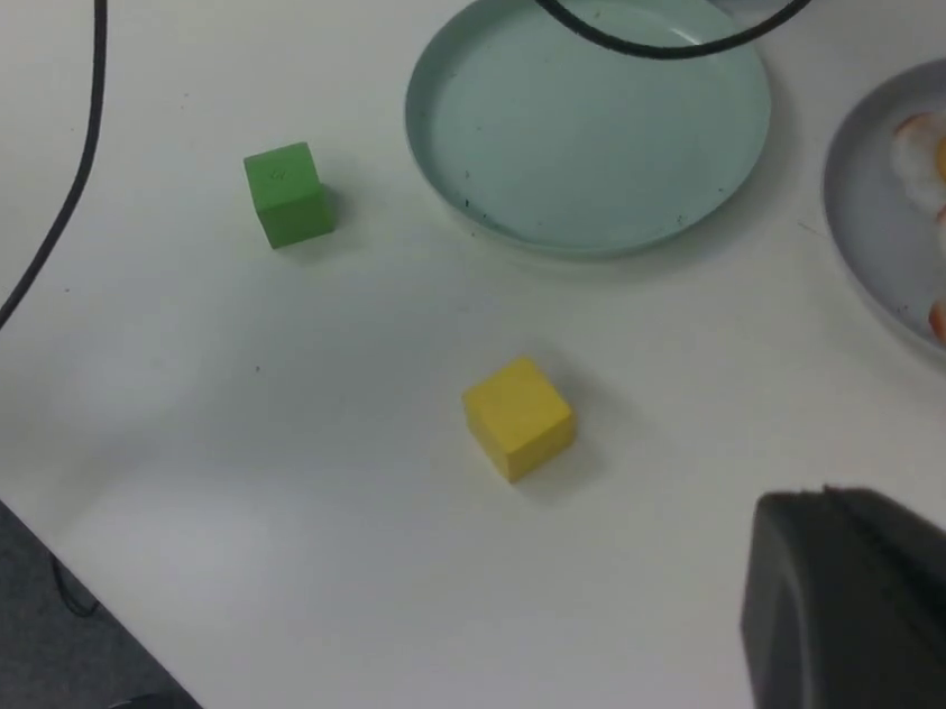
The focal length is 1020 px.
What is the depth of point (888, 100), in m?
0.51
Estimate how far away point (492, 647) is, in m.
0.42
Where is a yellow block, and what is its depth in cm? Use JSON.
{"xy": [515, 410], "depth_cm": 43.6}
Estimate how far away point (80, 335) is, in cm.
52.2
